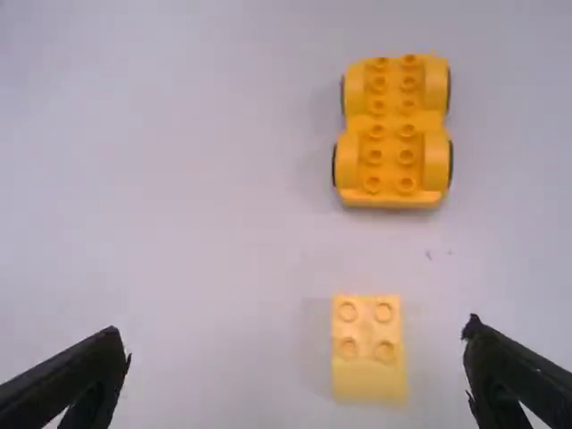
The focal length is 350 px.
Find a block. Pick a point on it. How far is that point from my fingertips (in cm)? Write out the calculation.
Where the fingertips would meet: pixel (295, 344), depth ~ 9.5 cm
Block: pixel (368, 349), depth ~ 15.7 cm
Forward = object depth - fingertip depth = 15.7 - 9.5 = 6.2 cm
Right of the fingertips ~ 3.3 cm
Down from the fingertips ~ 2.5 cm
Total distance = sqrt(forward**2 + right**2 + down**2) = sqrt(6.2**2 + 3.3**2 + 2.5**2) = 7.5 cm
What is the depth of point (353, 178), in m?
0.18
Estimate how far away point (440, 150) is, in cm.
16.8
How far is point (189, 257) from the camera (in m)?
0.22
